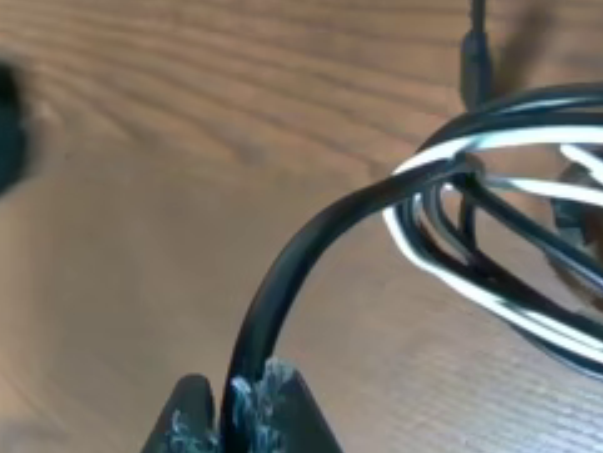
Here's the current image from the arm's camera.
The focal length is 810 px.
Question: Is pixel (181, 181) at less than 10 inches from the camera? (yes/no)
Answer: No

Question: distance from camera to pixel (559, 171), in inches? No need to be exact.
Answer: I'd estimate 11 inches.

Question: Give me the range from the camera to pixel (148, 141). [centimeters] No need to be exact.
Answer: Depth: 44 centimeters.

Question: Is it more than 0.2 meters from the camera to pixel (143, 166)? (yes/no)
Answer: Yes

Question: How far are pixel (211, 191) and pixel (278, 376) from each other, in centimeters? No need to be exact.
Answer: Roughly 32 centimeters.

